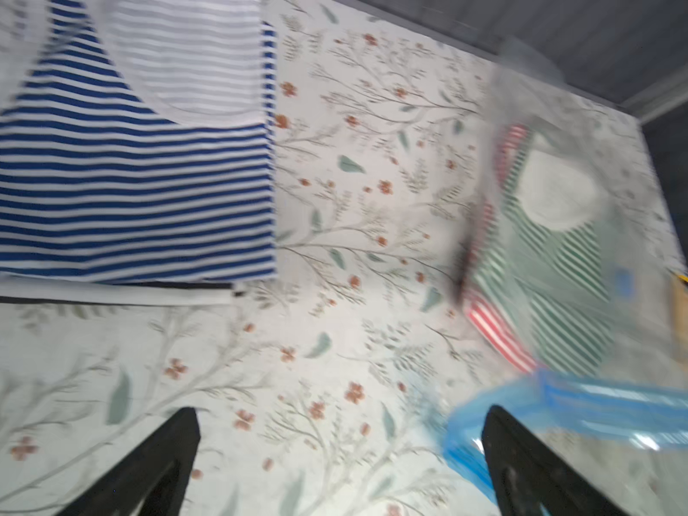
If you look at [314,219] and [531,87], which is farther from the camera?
[531,87]

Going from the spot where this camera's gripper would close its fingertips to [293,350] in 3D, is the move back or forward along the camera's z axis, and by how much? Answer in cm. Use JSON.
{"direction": "forward", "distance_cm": 15.0}

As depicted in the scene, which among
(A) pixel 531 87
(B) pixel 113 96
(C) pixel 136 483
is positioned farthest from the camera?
(A) pixel 531 87

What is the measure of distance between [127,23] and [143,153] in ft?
0.40

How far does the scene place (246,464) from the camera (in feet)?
0.70

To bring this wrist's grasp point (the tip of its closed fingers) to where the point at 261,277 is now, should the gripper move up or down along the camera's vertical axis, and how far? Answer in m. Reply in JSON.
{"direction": "up", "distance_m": 0.036}

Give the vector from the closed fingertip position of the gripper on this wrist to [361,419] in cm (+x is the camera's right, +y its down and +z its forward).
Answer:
(1.7, 8.1, 15.8)

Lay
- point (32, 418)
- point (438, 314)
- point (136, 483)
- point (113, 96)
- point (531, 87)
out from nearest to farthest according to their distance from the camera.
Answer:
point (136, 483) < point (32, 418) < point (113, 96) < point (438, 314) < point (531, 87)

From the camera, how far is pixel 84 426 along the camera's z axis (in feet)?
0.61

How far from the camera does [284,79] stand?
1.016ft

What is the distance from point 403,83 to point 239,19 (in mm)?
202

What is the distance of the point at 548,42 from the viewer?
48.8 cm

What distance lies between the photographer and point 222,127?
10.00 inches

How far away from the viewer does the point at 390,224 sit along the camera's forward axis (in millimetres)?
314

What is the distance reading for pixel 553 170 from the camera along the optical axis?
0.36 meters

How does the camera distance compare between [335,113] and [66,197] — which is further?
[335,113]

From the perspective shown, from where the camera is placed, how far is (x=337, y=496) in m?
0.23

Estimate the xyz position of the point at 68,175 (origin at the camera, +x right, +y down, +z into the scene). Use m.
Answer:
(-0.194, -0.055, 0.200)

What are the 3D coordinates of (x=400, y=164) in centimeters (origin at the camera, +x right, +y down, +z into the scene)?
(6.6, -10.3, 34.1)

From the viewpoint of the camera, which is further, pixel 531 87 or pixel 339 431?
pixel 531 87

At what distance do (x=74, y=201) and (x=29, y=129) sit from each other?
55 millimetres

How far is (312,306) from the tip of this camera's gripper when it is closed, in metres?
0.17

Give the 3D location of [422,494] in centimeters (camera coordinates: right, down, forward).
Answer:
(7.0, 19.6, 25.7)

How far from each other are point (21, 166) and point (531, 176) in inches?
18.26

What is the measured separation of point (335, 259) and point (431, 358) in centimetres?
13.5

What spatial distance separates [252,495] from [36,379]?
161 mm

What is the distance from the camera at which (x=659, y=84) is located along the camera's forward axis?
583 mm
